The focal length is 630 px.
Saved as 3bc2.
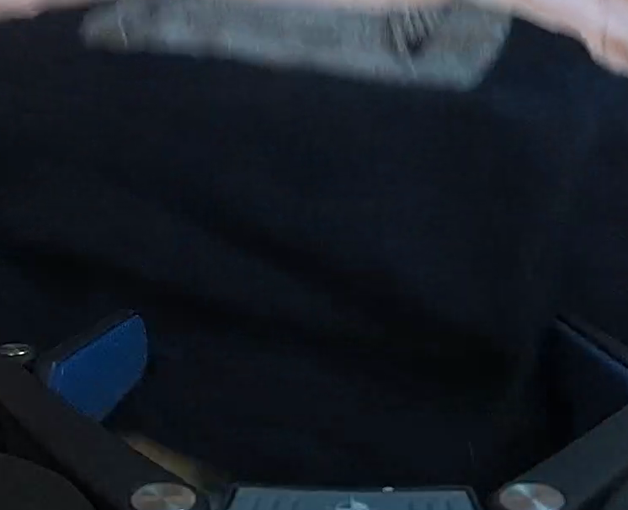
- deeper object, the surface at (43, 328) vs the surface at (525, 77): the surface at (525, 77)
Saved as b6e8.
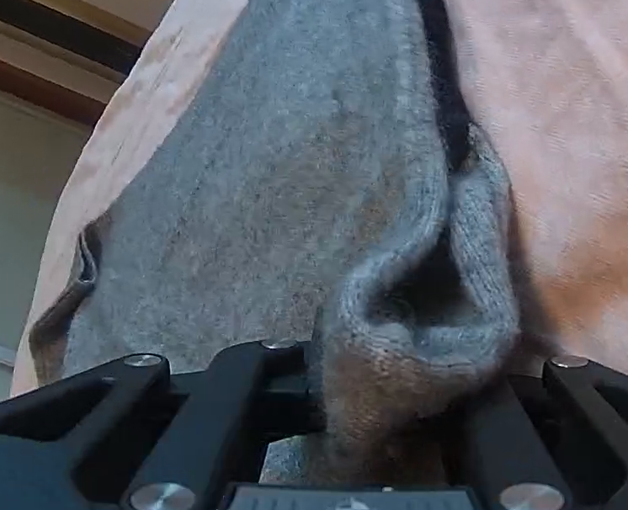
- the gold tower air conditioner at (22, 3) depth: 110cm
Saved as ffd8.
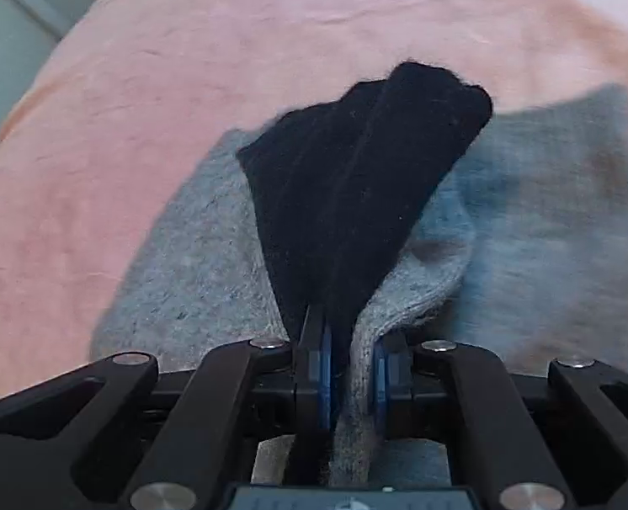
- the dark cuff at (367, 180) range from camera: 15cm
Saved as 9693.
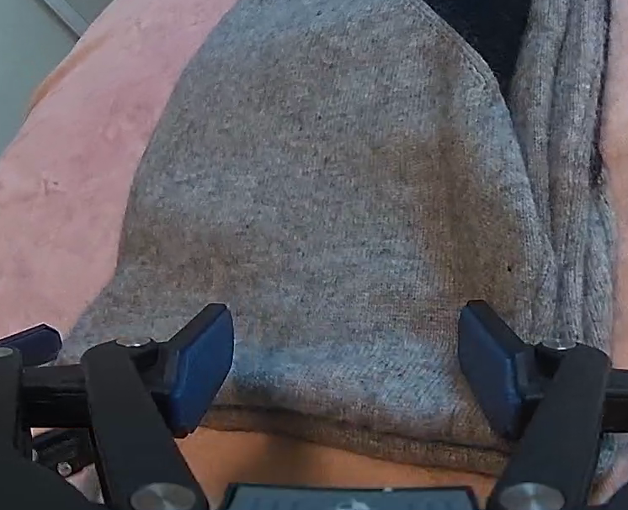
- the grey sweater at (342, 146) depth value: 21cm
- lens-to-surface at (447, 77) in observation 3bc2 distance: 22cm
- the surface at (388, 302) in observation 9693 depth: 17cm
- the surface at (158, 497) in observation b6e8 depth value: 6cm
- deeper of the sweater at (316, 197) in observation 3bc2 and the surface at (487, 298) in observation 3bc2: the sweater at (316, 197) in observation 3bc2
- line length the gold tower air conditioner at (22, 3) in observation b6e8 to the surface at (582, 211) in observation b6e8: 128cm
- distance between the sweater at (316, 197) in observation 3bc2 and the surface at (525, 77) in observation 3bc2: 10cm
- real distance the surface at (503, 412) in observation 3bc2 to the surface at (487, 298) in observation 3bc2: 3cm
